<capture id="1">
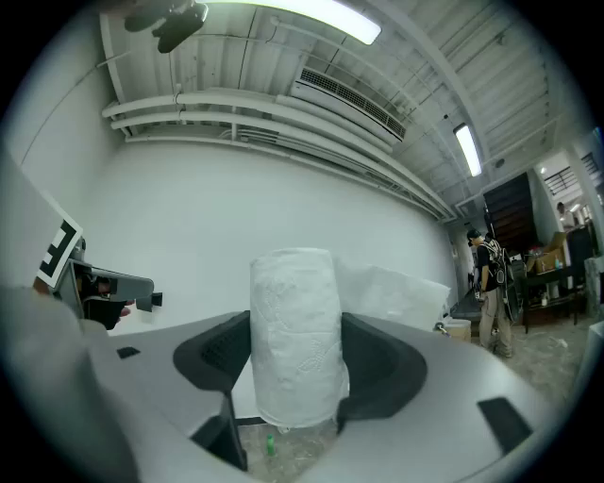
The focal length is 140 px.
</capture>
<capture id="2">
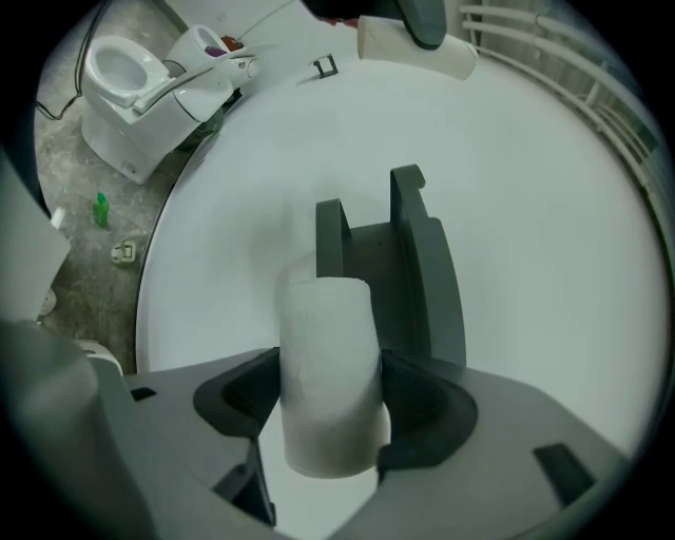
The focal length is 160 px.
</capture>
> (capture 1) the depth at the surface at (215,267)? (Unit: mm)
912 mm or so.
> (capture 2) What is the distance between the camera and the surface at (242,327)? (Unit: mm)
Maybe 235 mm.
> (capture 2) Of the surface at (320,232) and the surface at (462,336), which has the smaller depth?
The surface at (462,336) sits closer.
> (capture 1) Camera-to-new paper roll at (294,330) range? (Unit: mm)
Depth: 94 mm.
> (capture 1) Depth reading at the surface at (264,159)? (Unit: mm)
Its depth is about 1317 mm.
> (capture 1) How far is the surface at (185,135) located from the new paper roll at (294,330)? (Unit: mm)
They're about 1972 mm apart.
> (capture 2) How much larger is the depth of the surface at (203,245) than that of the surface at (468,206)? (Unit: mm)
Roughly 149 mm farther from the camera.
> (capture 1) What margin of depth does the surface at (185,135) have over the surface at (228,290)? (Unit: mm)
I'd say 145 mm.
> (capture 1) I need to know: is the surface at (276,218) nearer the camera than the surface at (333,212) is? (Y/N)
Y
